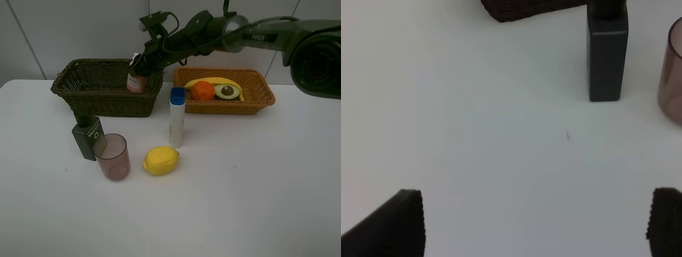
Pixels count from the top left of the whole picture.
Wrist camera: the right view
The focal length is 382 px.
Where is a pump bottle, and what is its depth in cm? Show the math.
Pixel: (608, 55)
Edges: (588, 28), (628, 28)
Apparent size = 628 - 588 = 40 px
Actual size ≈ 3.5 cm
Depth = focal length × actual size / apparent size = 382 × 3.5 / 40 = 33.4 cm
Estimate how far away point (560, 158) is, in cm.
39.1
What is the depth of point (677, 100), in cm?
36.0
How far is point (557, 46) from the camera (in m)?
0.48
